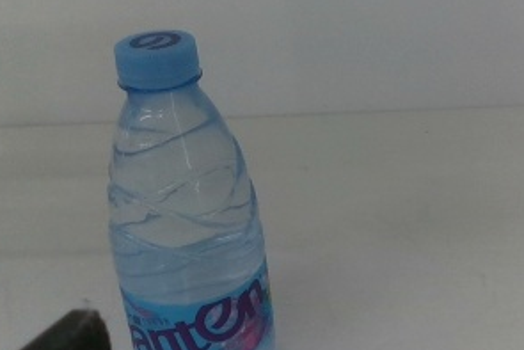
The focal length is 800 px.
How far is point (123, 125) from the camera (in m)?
0.32
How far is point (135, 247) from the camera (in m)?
0.33
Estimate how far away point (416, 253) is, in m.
0.47
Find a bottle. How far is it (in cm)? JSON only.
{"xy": [185, 230], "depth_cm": 32.4}
